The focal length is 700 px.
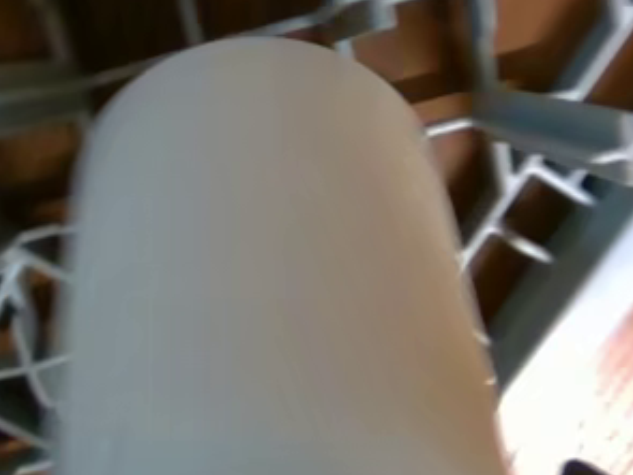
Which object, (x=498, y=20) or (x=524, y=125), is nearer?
(x=524, y=125)

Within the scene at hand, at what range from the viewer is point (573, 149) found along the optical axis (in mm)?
139

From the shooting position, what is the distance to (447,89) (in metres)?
0.21

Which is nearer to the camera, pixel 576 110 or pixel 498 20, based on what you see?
pixel 576 110

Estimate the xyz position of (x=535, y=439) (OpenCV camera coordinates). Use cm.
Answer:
(7.8, 7.2, 25.2)

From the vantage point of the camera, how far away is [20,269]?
7.97 inches

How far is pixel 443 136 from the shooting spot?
0.695ft

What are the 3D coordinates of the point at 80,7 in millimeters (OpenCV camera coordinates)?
(-67, -65, 195)

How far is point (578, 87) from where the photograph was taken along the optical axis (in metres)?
0.20

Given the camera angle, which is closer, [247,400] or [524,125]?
[247,400]

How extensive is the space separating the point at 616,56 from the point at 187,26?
125 mm

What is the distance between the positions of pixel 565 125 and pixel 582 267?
0.07m

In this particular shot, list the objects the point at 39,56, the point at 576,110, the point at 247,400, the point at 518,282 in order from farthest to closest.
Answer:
1. the point at 518,282
2. the point at 39,56
3. the point at 576,110
4. the point at 247,400

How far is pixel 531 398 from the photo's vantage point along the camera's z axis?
208 mm

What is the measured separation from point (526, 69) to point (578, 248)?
0.06m

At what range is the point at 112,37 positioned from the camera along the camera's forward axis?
198 millimetres

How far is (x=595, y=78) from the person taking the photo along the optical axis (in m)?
0.20

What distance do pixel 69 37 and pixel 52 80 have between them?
1.5 cm

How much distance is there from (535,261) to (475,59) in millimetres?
65

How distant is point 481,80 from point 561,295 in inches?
2.59

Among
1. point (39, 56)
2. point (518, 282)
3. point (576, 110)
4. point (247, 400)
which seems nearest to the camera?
point (247, 400)

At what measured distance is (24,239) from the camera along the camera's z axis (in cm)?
20.1

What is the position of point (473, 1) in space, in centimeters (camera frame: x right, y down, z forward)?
(4.1, -6.3, 19.3)
